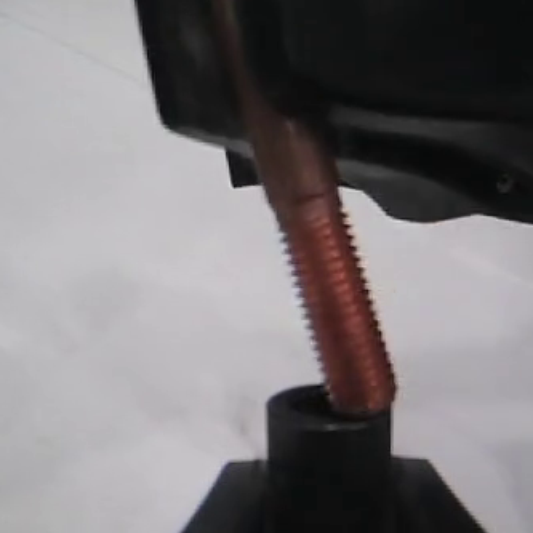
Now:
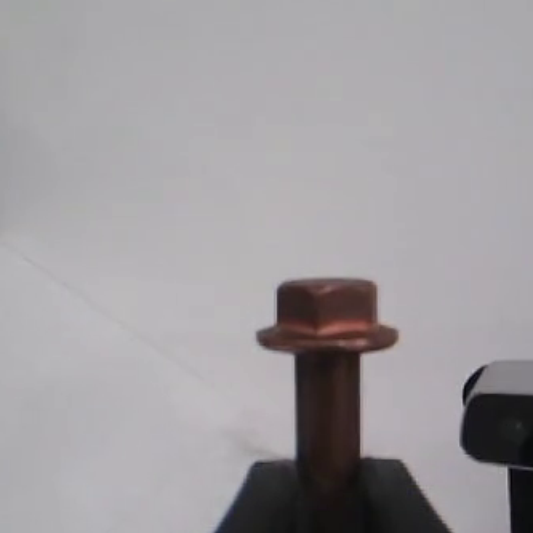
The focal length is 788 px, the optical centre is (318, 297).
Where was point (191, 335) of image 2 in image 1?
hidden
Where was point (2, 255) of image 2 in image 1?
[2, 23]
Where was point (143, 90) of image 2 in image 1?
out of view
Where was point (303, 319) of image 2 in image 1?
moved
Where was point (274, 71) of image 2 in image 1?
out of view
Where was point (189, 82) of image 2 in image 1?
out of view
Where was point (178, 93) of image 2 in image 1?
out of view
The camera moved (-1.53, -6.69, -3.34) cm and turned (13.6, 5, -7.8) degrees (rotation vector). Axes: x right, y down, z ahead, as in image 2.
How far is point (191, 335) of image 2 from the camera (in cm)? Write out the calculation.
In image 1: hidden, so can't triangulate
Depth by eye ≈ 64.7 cm
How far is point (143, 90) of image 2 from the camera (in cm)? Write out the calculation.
In image 1: out of view, so can't triangulate
Depth by eye ≈ 61.8 cm
